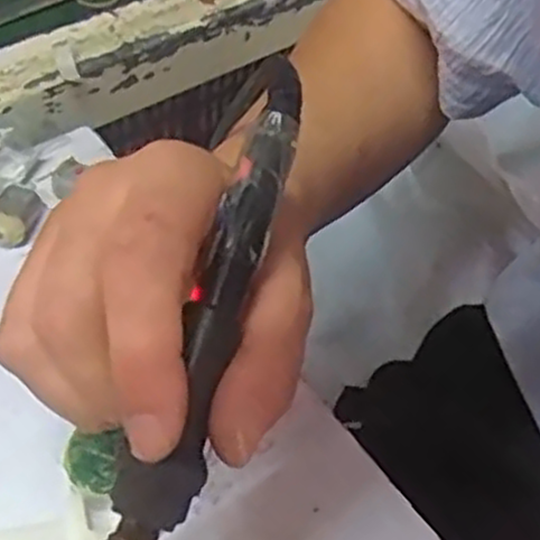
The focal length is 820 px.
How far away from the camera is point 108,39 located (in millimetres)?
462

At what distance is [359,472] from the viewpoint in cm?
32.0

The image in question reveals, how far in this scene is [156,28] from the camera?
1.546 ft

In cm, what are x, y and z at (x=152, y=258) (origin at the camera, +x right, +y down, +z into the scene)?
(-2.8, -0.3, 19.0)

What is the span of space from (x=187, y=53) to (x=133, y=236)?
317mm

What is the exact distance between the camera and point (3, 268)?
0.373 metres

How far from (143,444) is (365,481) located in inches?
5.86

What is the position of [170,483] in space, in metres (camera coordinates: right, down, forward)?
(-0.024, 0.050, 0.198)

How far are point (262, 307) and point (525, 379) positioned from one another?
22.0 centimetres

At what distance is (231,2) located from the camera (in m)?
0.495

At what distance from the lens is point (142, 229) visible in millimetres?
196

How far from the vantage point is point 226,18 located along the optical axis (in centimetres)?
48.8

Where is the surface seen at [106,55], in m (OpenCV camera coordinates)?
(-0.094, -0.123, 0.454)

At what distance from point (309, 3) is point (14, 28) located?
19.2cm

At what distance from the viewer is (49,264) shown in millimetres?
214

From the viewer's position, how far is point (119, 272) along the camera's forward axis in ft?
0.623

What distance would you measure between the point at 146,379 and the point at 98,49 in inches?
12.40

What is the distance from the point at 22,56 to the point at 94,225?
0.886ft

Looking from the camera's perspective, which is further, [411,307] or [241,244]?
[411,307]
